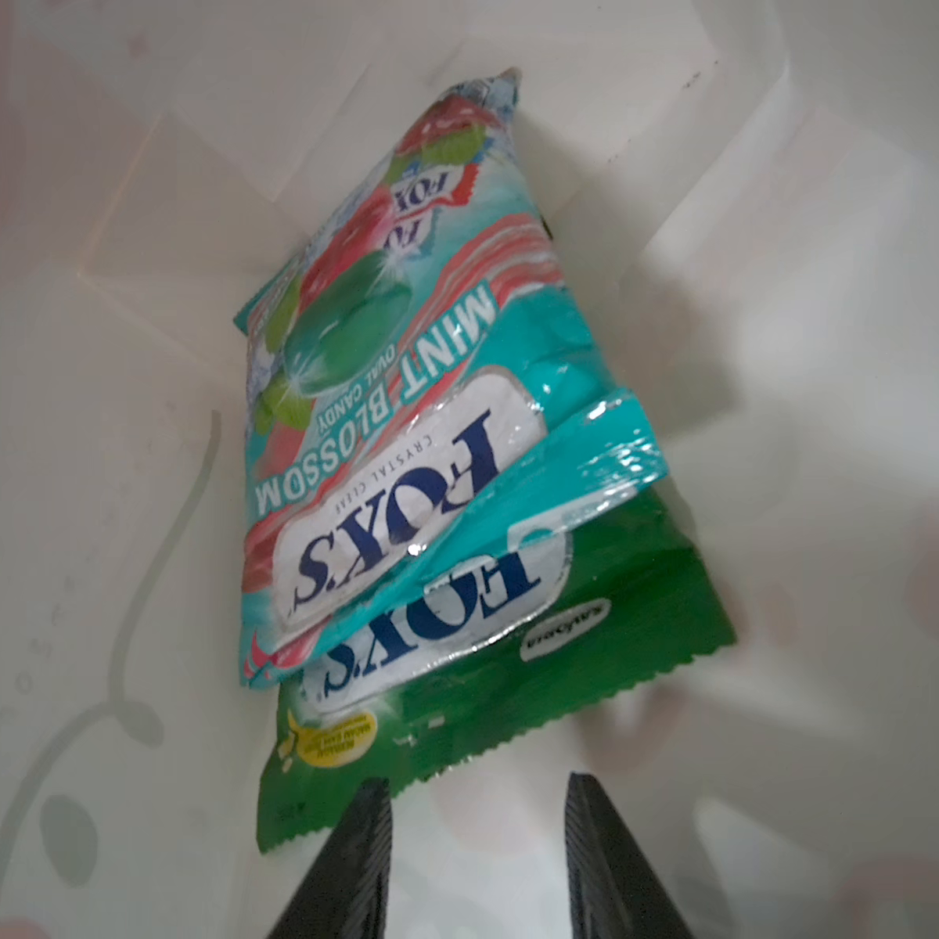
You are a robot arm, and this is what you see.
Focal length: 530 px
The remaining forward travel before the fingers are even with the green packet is 48 millimetres.
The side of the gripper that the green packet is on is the right.
